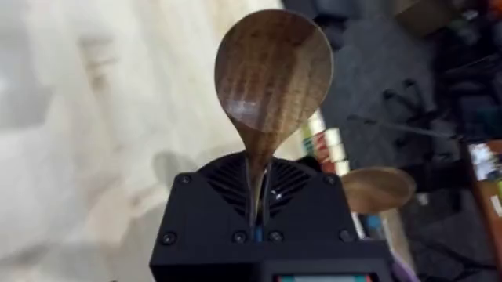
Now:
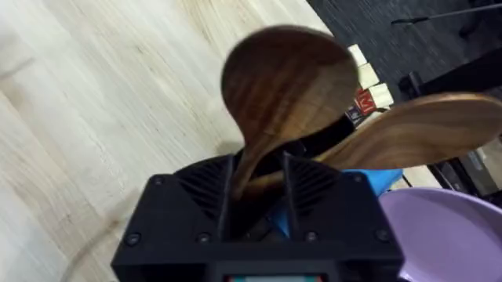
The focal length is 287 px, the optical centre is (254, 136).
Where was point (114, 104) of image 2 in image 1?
[164, 113]
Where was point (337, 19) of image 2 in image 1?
hidden
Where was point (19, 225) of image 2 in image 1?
[68, 179]
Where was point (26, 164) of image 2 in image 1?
[88, 134]
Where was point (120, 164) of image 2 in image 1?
[154, 158]
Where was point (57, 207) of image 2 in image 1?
[100, 175]
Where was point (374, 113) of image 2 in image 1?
hidden
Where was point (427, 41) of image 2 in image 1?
[371, 140]
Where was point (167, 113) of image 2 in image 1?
[197, 132]
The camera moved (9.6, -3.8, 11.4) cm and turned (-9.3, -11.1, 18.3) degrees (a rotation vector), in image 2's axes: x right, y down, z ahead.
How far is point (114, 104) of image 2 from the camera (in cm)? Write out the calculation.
In image 1: (164, 113)
Lens distortion: small
Without the rotation = (164, 113) rotated by (9.3, 11.1, -18.3) degrees = (211, 88)
Disparity in x = 211 − 114 = 97 px
Pixels from centre = 211 − 254 = -43 px
Depth = (focal length × move right − pixels from centre × move ahead) / disparity = (287 × 9.6 − (-43) × 11.4) / 97 = (2755.2 − (-490.2)) / 97 = 3245.4 / 97 = 33.5 cm
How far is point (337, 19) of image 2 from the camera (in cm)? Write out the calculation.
In image 1: hidden, so can't triangulate
Depth ≈ 159.2 cm
